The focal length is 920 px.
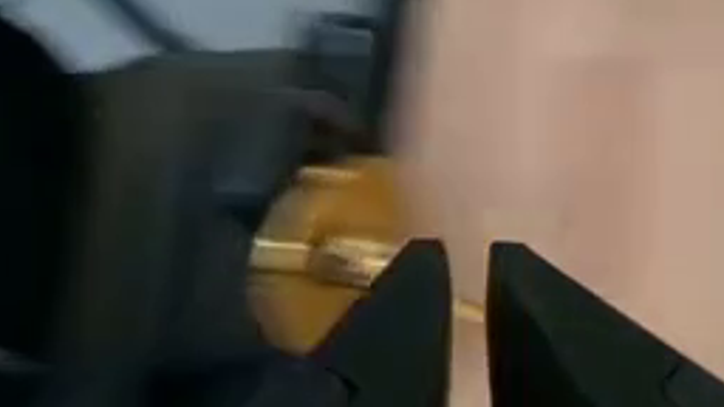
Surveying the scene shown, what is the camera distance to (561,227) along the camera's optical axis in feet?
0.993

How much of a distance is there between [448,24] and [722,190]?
134mm

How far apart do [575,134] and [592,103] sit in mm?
13

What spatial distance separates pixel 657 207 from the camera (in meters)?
0.288

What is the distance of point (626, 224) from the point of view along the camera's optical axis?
29.1 centimetres

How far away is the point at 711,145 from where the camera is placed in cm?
28.7

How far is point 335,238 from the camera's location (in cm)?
28.2

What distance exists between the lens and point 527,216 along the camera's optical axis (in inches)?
12.25

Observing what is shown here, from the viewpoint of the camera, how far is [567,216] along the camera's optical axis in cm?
30.3

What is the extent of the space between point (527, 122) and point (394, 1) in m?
0.094

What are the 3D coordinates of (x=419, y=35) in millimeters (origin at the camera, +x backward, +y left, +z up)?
(-369, -24, 69)

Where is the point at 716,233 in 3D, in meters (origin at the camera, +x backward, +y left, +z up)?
(-0.275, -0.107, -0.009)

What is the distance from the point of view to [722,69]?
0.295 meters

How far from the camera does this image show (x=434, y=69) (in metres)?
0.359

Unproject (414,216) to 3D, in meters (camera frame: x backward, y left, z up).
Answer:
(-0.337, -0.019, -0.004)
